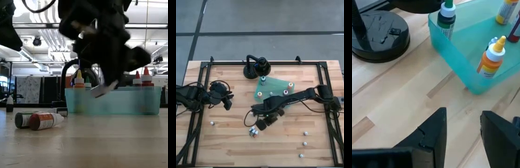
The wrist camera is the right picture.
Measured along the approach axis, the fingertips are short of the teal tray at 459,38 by 31.2 centimeters.
